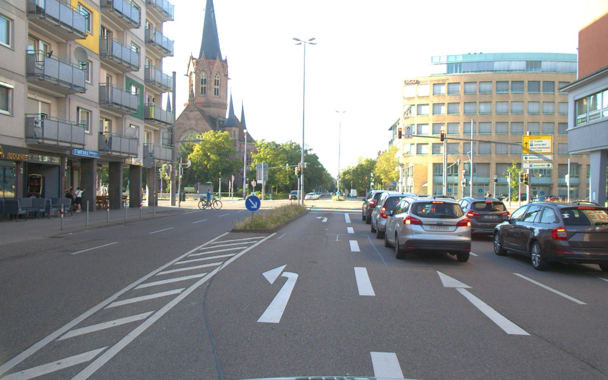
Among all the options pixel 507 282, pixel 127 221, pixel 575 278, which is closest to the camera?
pixel 507 282

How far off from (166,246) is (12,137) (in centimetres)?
1320

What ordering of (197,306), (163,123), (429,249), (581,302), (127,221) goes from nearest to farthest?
(197,306), (581,302), (429,249), (127,221), (163,123)

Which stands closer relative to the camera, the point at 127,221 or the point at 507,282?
the point at 507,282

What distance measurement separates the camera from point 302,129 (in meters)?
45.9

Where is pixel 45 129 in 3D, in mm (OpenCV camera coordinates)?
(-13889, -2917, 26986)

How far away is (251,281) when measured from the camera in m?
8.71

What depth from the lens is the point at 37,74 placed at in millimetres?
25553

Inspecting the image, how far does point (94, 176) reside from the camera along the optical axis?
3115cm

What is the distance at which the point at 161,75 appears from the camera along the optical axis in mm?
39942

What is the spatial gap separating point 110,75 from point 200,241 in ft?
73.4

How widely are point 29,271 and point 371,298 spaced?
683 centimetres

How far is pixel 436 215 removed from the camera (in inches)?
464

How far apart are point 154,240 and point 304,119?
30.9m

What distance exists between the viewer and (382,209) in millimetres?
18267

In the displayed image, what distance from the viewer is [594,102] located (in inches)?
1193

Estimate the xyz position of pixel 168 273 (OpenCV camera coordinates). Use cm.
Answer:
(-266, 156, 970)

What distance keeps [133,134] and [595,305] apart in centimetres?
3179

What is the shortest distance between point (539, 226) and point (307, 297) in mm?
6611

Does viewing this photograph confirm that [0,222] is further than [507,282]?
Yes

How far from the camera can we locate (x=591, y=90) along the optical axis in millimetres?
29870

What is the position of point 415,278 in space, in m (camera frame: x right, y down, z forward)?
(2.03, 1.66, 9.71)

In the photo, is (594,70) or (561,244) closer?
(561,244)
